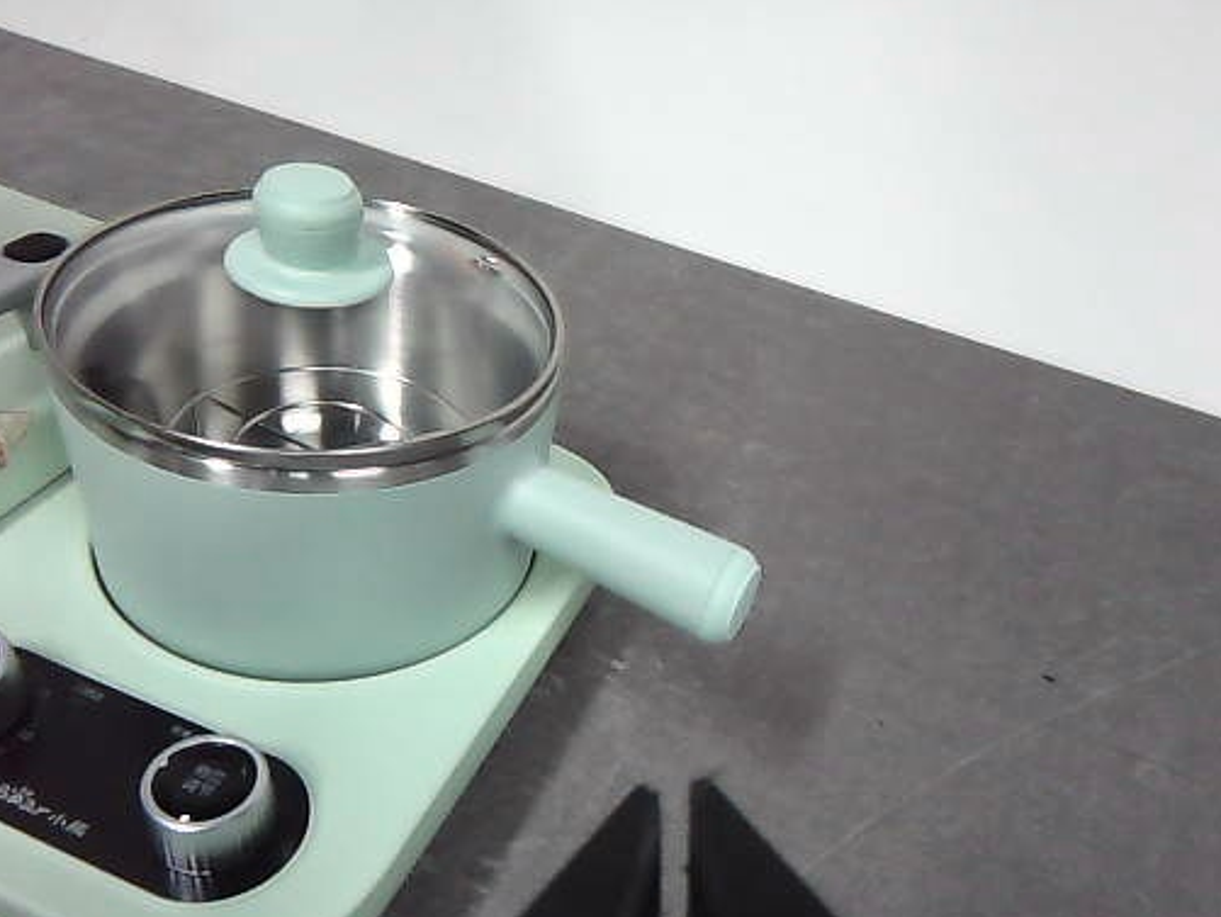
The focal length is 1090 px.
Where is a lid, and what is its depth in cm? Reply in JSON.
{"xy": [237, 319], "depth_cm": 39.2}
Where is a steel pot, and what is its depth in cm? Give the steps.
Position in the image: (305, 380)
Edge pixels: (374, 204), (418, 659)
Span in pixels = sqrt((418 - 374)^2 + (659 - 204)^2) = 457 px
Real span ≈ 15.5 cm
Depth = focal length * real span / span in pixels = 1090 * 15.5 / 457 = 37.0 cm
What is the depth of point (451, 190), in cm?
75.3
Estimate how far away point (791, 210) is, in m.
0.717
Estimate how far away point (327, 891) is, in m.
0.300
